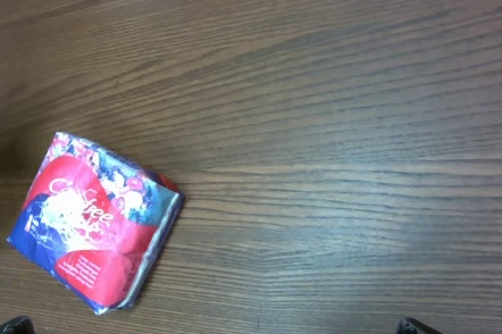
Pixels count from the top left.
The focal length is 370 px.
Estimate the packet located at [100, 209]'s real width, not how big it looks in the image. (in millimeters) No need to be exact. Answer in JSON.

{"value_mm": 135}

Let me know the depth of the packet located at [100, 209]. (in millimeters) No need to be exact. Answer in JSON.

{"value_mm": 308}

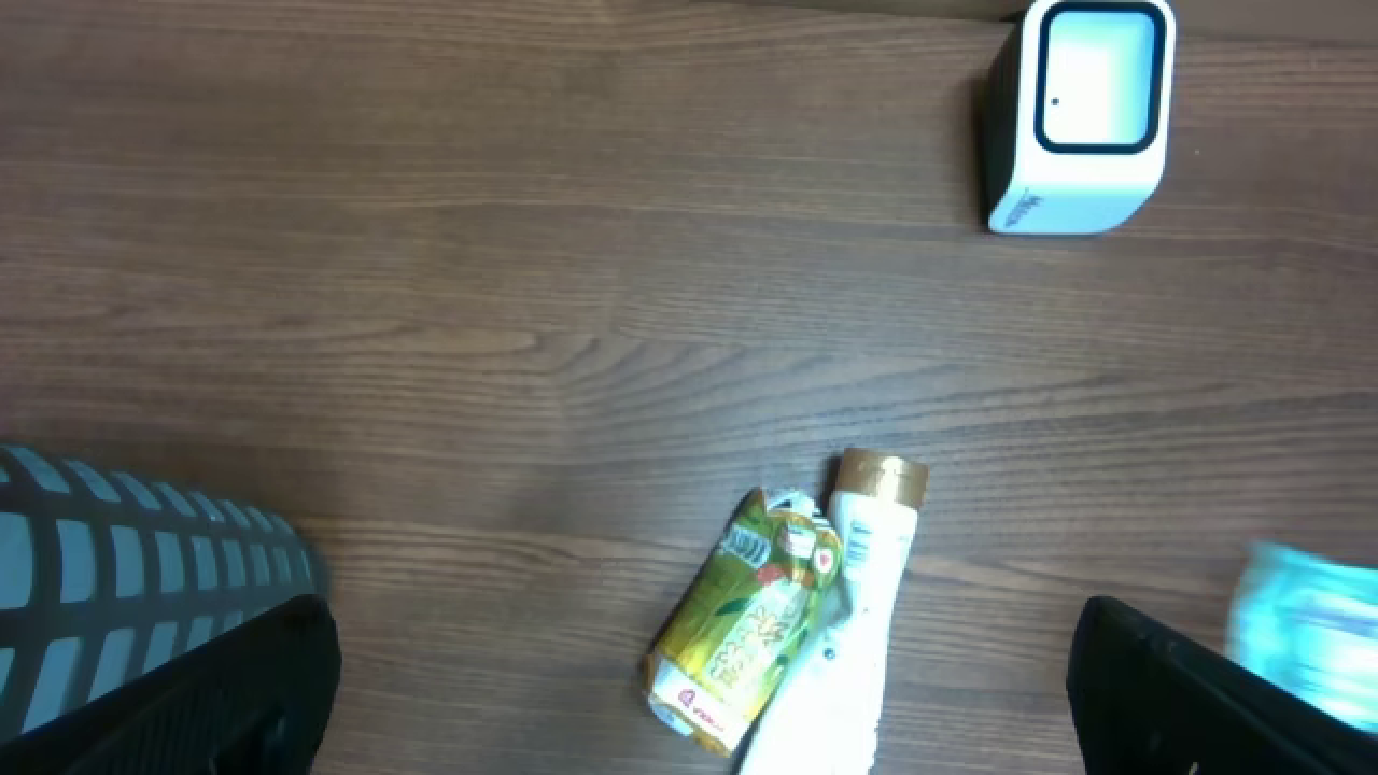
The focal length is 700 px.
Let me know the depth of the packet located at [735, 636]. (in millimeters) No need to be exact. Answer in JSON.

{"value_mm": 362}

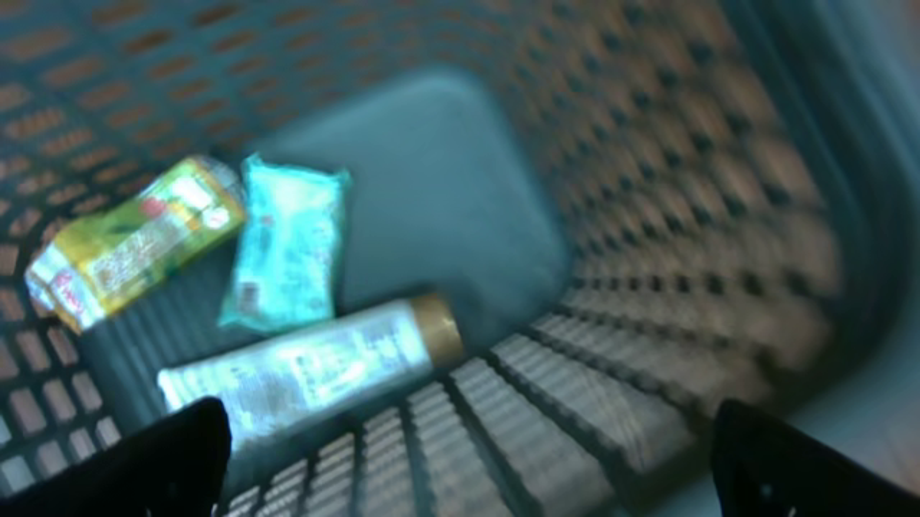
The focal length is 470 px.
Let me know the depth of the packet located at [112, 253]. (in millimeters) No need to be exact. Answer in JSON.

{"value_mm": 310}

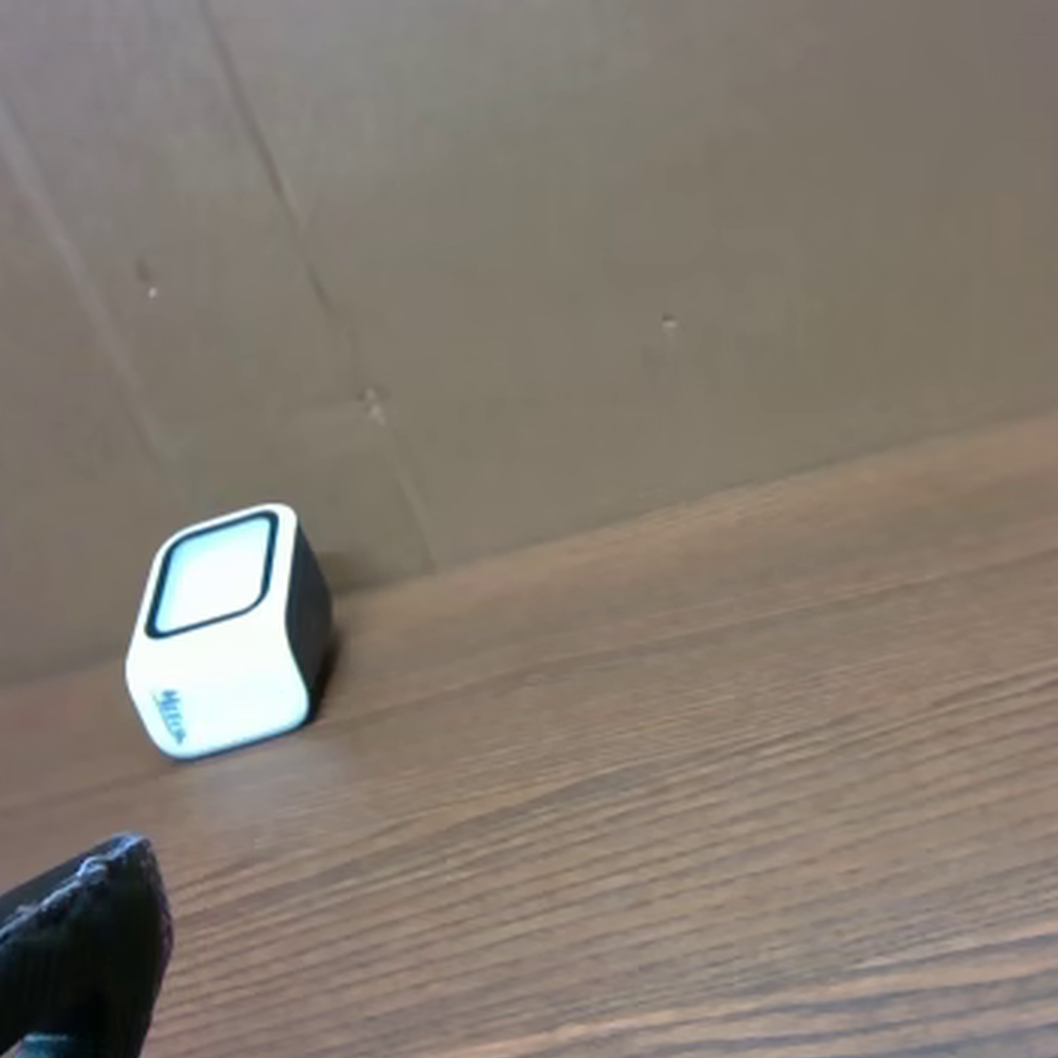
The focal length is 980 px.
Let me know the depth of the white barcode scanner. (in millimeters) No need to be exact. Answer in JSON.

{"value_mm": 504}

